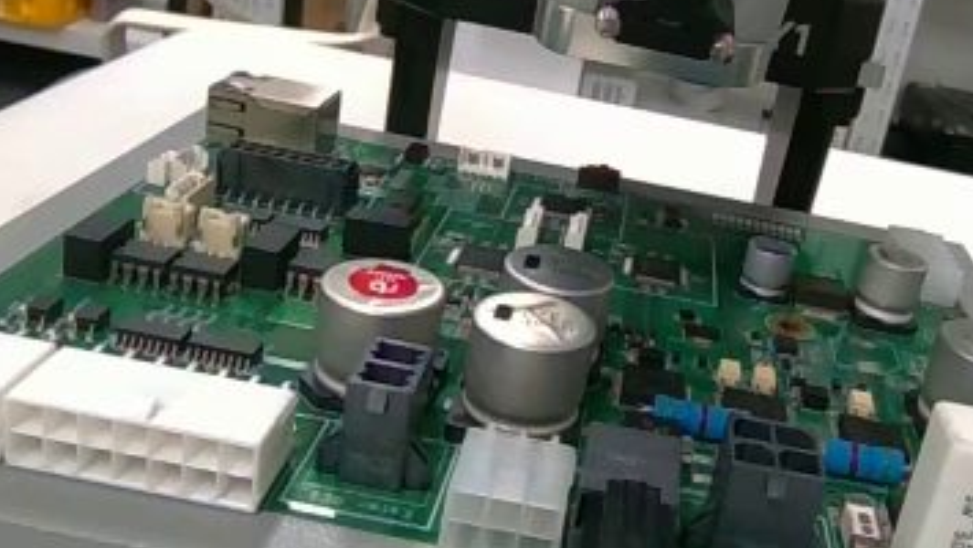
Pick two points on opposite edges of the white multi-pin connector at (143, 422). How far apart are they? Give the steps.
Actual size ≈ 1.6 cm
Edge pixels: (131, 488), (155, 364)
Apparent size = √((155 − 131)² + (488 − 364)²) = 126 px
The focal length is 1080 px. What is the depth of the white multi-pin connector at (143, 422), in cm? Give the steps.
Depth = focal length × actual size ÷ apparent size = 1080 × 1.6 ÷ 126 = 13.7 cm
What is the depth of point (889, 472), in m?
0.159
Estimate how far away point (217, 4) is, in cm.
246.5
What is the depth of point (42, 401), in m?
0.128
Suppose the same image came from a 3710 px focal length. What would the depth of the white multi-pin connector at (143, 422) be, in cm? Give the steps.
Depth = focal length × actual size ÷ apparent size = 3710 × 1.6 ÷ 126 = 47.1 cm
